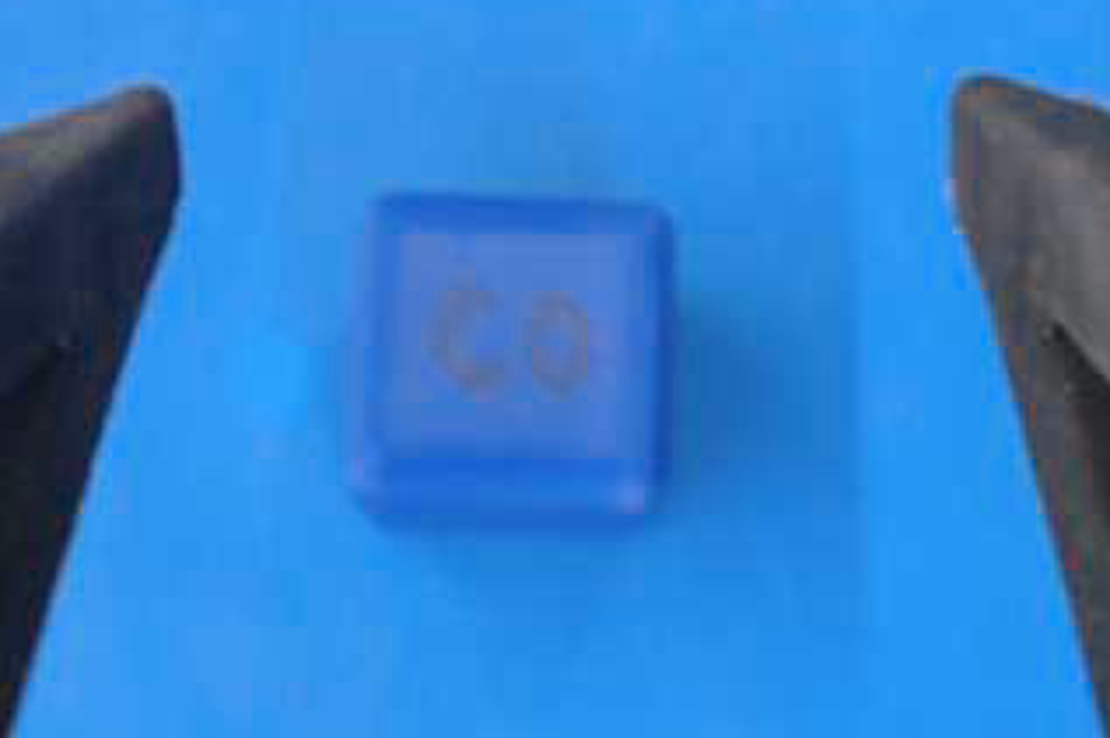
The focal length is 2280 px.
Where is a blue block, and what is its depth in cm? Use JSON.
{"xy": [512, 355], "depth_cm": 28.1}
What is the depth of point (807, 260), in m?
0.33
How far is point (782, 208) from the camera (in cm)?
33.4
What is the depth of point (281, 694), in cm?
30.9
